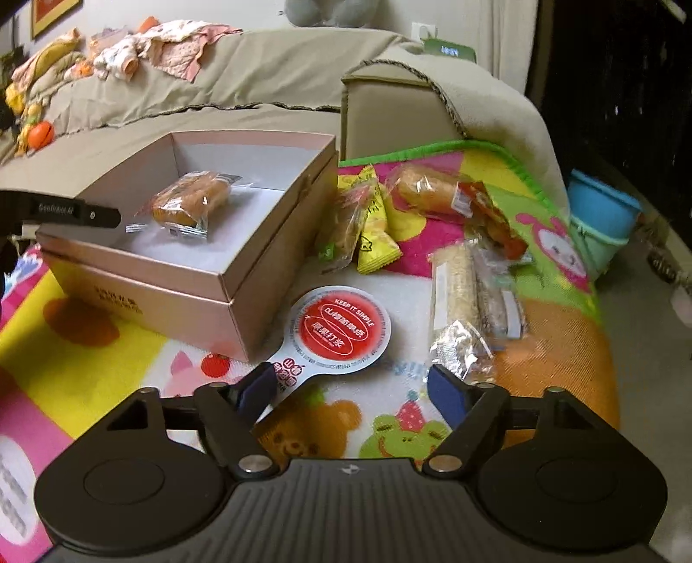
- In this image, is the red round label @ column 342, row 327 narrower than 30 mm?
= no
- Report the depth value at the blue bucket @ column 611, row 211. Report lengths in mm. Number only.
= 727
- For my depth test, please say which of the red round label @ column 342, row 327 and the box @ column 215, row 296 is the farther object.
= red round label
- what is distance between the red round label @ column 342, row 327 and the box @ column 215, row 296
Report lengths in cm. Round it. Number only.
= 7
